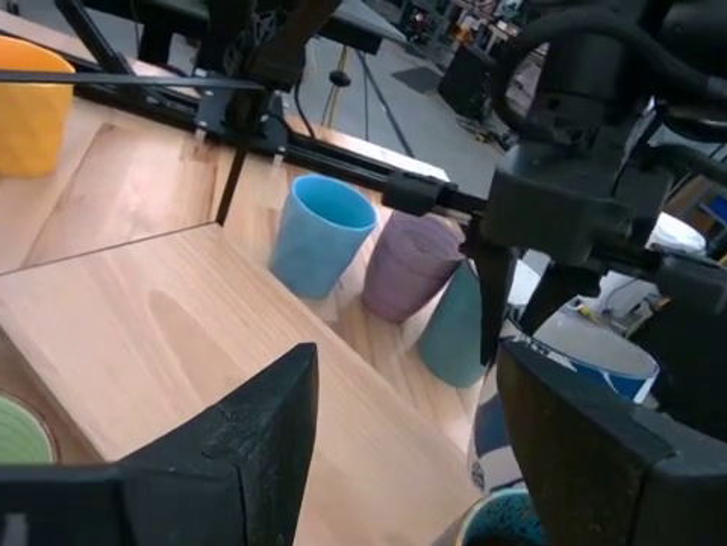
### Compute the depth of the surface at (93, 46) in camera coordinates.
23.4 in

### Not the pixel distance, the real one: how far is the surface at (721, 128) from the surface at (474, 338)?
11.3 in

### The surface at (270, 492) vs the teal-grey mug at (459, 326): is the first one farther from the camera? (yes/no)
No

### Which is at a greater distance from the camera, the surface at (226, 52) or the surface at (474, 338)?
The surface at (226, 52)

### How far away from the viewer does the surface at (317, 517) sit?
11.3 in

